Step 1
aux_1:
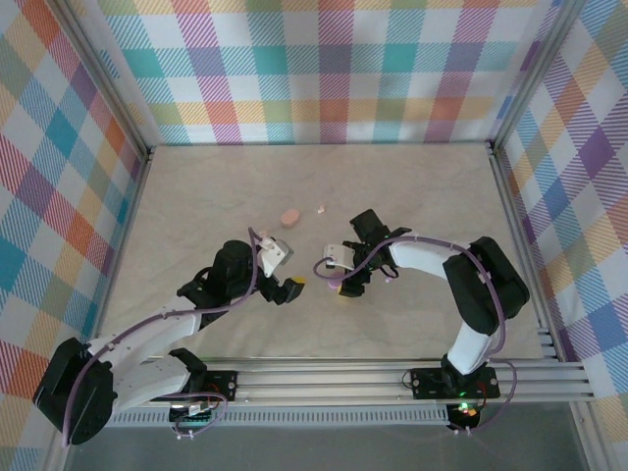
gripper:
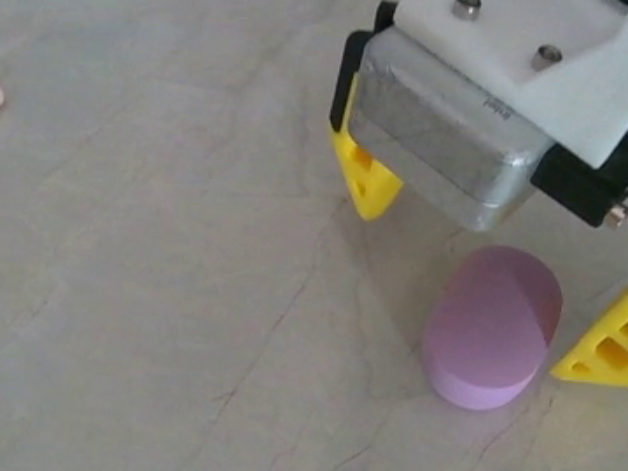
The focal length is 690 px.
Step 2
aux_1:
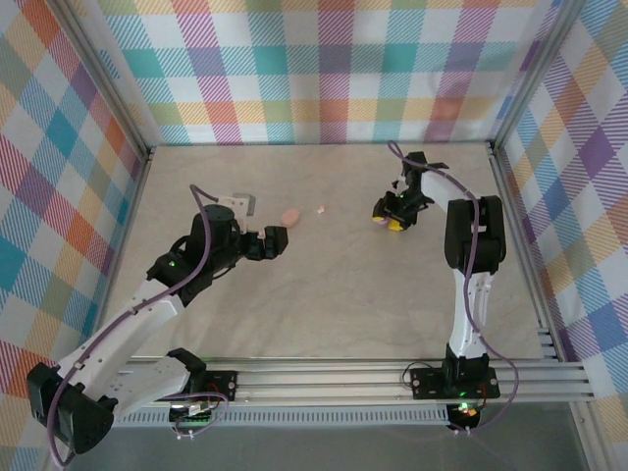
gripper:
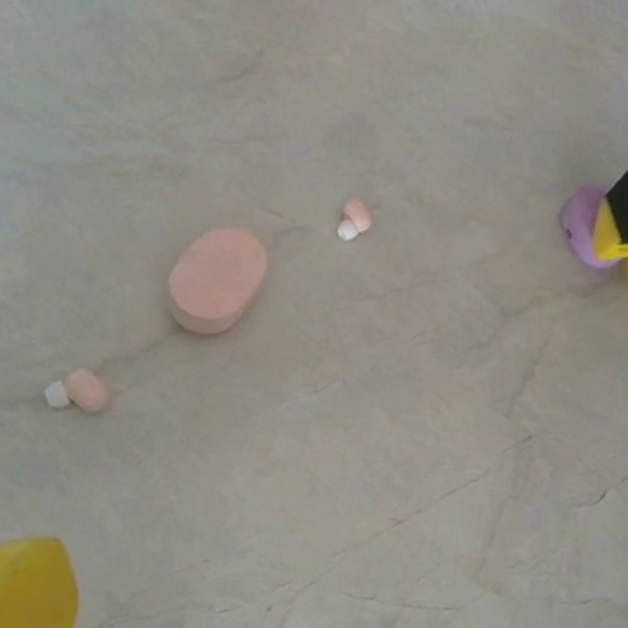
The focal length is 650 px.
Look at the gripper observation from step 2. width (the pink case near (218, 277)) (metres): 0.04
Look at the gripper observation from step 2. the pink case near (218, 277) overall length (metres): 0.06
